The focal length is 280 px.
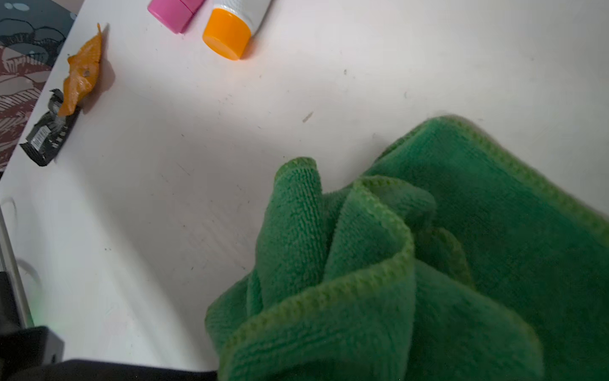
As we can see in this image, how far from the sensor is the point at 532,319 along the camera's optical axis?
87 mm

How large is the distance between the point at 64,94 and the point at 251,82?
27.7 cm

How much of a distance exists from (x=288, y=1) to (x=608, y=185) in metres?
0.160

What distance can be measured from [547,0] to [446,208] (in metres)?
0.078

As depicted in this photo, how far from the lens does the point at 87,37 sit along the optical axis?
0.370 meters

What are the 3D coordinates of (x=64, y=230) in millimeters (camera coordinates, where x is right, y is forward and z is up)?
(-239, 282, -36)

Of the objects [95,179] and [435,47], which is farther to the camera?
[95,179]

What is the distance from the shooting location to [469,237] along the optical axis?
98 millimetres

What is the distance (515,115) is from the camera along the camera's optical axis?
10.1 centimetres

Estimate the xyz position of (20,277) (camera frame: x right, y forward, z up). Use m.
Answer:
(-0.323, 0.325, -0.091)

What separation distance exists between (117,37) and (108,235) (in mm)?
193

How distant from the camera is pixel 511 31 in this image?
10.2 cm

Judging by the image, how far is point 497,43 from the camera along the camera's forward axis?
0.342 feet

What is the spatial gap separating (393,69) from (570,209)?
77 millimetres

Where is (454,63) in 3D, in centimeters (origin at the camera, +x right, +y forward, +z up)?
(6.0, 11.1, 4.7)

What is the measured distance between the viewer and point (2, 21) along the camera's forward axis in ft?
1.295

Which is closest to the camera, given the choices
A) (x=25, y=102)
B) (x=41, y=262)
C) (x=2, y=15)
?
(x=41, y=262)

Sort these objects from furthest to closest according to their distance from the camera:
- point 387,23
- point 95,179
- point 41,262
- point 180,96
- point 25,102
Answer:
point 25,102, point 41,262, point 95,179, point 180,96, point 387,23

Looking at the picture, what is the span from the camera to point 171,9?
21.0cm

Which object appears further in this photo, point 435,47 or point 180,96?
point 180,96

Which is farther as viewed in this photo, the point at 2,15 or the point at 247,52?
the point at 2,15

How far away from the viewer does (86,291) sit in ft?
0.811

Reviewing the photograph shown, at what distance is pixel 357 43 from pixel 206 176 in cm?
11.7
